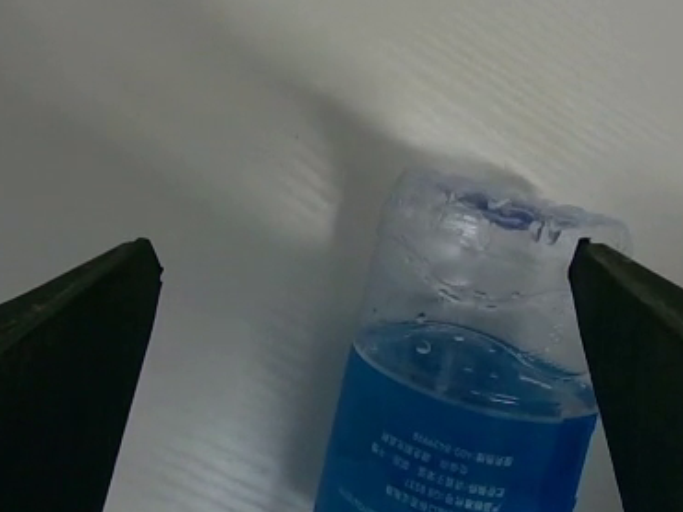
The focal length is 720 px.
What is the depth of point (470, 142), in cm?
21.1
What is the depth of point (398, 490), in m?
0.15
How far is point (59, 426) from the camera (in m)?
0.11
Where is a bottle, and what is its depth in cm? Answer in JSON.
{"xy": [466, 417], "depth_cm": 15.0}
